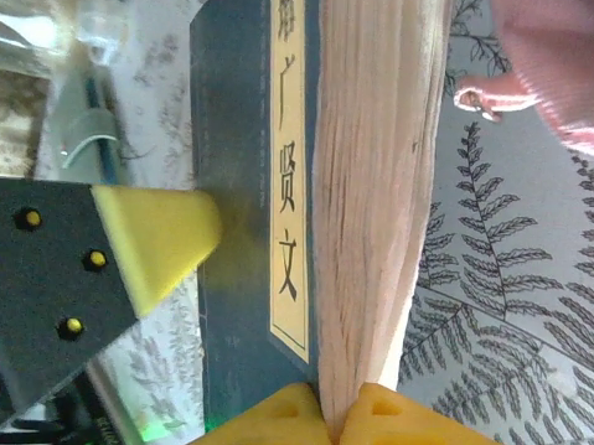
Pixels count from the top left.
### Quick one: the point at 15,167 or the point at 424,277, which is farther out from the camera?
The point at 15,167.

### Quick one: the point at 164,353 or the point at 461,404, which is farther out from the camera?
The point at 164,353.

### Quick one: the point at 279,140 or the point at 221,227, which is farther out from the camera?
The point at 221,227.

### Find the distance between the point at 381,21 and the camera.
About 7.6 centimetres.

